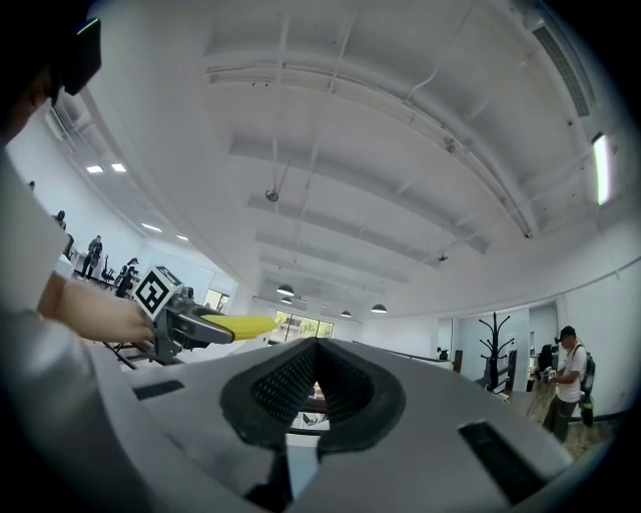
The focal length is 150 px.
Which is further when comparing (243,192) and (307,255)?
(307,255)

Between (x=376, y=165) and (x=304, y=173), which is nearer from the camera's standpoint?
(x=376, y=165)

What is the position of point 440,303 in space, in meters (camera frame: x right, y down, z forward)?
(3.423, 1.127, 3.630)

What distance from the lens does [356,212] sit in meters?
2.998

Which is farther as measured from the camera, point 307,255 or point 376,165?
point 307,255

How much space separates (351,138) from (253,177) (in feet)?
6.395

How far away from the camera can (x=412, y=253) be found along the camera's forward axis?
3.700 m

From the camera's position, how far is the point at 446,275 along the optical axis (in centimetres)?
366.1

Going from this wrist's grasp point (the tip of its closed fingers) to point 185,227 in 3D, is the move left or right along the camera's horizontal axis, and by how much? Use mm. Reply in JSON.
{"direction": "left", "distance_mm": 2053}

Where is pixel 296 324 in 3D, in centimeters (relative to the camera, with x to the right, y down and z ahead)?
(-112.7, 280.7, 673.2)

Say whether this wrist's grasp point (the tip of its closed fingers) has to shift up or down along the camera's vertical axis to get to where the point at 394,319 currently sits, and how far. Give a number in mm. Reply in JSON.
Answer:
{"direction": "down", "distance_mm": 2105}

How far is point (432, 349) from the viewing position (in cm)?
348.7

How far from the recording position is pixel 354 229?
352.0 cm

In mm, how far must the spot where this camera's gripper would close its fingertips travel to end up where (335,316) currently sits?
7268

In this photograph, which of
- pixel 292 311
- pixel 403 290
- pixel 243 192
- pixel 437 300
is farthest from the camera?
pixel 292 311

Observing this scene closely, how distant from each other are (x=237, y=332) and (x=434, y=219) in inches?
125.52

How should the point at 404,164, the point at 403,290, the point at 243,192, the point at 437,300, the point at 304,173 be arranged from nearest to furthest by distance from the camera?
1. the point at 404,164
2. the point at 304,173
3. the point at 243,192
4. the point at 437,300
5. the point at 403,290

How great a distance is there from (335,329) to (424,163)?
6.900 meters

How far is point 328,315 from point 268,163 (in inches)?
248.49

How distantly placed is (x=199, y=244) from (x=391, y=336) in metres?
6.533

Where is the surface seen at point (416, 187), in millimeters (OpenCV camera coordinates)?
(1507, -1208, 2026)

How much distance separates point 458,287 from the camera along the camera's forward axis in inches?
125.14

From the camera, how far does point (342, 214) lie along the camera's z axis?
316.4 centimetres

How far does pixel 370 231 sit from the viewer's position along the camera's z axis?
3.494m

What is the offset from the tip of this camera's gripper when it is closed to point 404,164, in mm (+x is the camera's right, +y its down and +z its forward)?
(1173, -1447, 1643)

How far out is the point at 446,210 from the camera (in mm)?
2197

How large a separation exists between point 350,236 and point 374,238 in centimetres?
59.5
